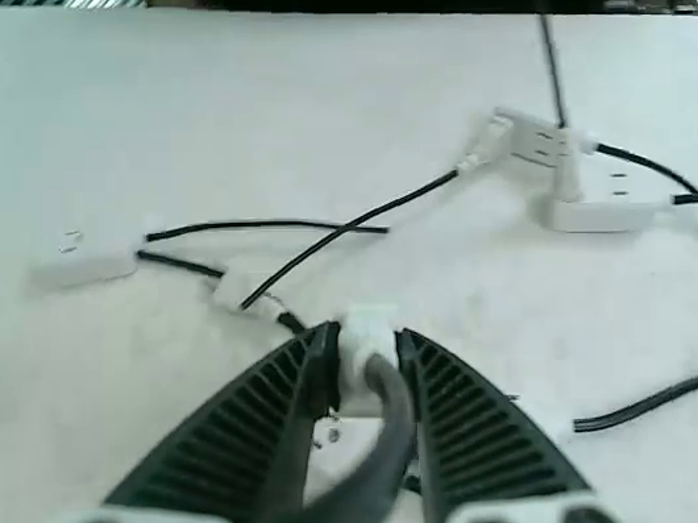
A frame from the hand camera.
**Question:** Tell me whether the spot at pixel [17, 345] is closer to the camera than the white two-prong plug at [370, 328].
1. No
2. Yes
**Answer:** 1

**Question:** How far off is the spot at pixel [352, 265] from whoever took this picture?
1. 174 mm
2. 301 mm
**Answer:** 2

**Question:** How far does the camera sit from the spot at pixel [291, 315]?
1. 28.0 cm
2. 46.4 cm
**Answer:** 1

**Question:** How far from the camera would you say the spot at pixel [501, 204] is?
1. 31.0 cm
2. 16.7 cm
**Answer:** 1

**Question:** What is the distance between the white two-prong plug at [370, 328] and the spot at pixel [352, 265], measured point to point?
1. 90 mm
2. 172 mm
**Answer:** 2

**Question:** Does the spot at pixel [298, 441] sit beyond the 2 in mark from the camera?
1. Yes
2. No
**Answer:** 1

